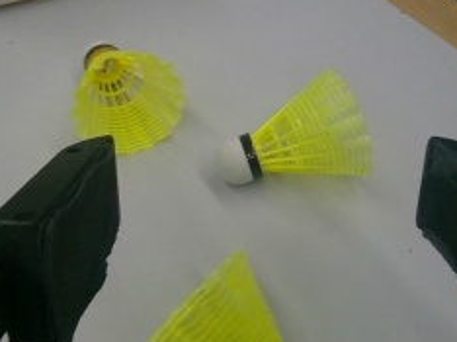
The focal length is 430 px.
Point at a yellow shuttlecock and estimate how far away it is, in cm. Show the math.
Pixel: (129, 90)
Endpoints: (79, 89), (179, 115)
Size in the image = √((179 − 79)² + (115 − 89)²) = 103 px
True size ≈ 6.0 cm
Distance from the camera = focal length × true size ÷ size in the image = 430 × 6.0 ÷ 103 = 25.0 cm
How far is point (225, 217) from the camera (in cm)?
23.4
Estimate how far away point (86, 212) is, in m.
0.08
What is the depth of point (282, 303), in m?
0.21
